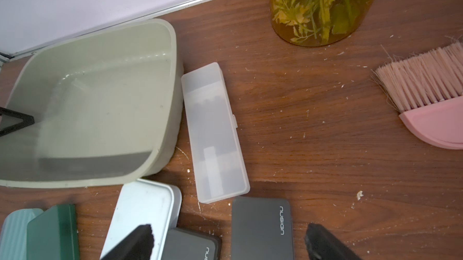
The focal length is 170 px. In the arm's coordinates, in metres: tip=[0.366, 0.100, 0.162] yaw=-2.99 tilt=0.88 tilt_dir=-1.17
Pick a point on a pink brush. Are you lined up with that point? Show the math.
Pink brush: at (422, 81)
Going straight down, the gripper lands at: (250, 223)
Error right in the picture: about 0.215 m
Error up in the picture: about 0.149 m
Picture right, in the arm's axes = (cos(yaw), sin(yaw)) = (cos(-2.99), sin(-2.99)) = (-0.989, -0.151)
Picture up, in the arm's axes = (-sin(yaw), cos(yaw)) = (0.151, -0.989)
Move = error right * picture right + error up * picture up = 0.215 * (-0.989, -0.151) + 0.149 * (0.151, -0.989) = (-0.190, -0.180) m
Goal = tip + move = (0.366, 0.100) + (-0.190, -0.180) = (0.176, -0.080) m
Distance to move = sqrt((-0.190)^2 + (-0.180)^2) = 0.262 m
Lined up (within 0.02 m)? 0.262 >= 0.02, so no
